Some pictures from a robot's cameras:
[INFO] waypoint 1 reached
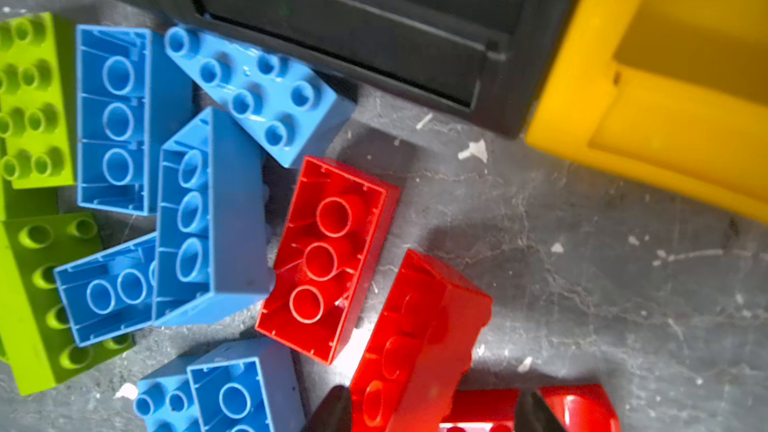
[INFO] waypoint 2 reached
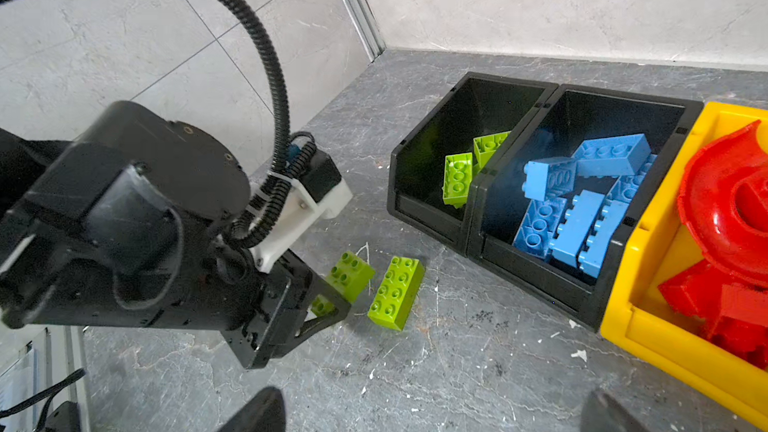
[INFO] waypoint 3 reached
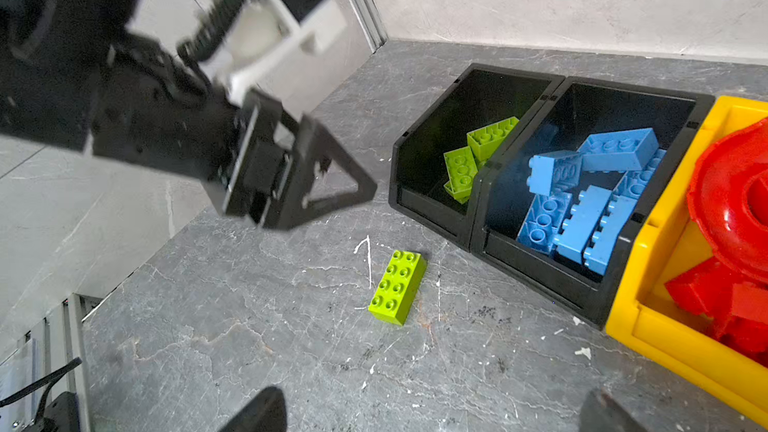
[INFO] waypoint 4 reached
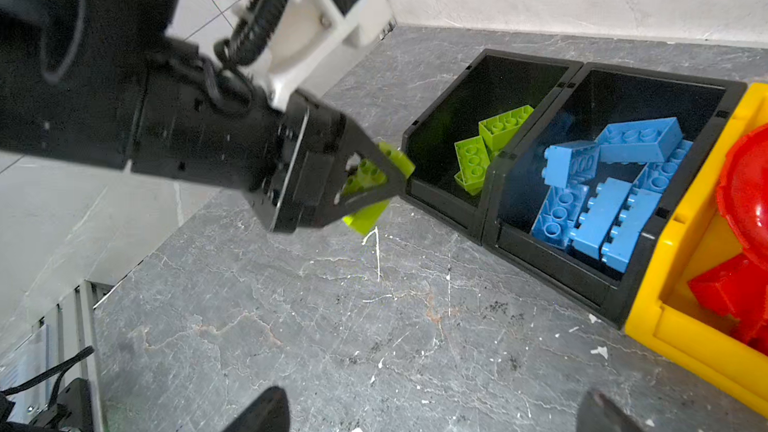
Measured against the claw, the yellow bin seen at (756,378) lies right.
